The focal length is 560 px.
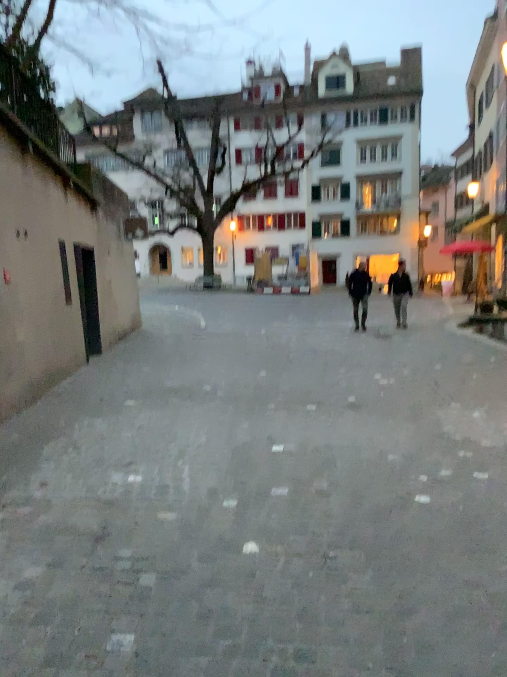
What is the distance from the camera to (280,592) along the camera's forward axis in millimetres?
2391

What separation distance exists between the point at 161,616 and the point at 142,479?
1495 mm

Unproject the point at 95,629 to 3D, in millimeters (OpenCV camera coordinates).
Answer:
(-601, 1138, 2143)

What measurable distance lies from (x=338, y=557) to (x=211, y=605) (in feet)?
2.24

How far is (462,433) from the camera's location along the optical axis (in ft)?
14.9

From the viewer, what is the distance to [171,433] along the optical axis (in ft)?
15.3

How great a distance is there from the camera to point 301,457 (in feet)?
13.4

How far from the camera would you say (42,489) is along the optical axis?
3500 millimetres

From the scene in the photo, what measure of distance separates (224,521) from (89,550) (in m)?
0.72

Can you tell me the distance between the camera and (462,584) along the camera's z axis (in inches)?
95.8

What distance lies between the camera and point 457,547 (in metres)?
2.75

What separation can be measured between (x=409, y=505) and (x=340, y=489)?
17.2 inches

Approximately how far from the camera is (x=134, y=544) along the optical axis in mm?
2783

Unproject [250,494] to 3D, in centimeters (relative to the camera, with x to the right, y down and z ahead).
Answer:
(-1, 100, 342)

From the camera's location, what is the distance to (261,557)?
2.67 metres

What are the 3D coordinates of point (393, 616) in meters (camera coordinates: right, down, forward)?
(0.56, 1.13, 2.22)
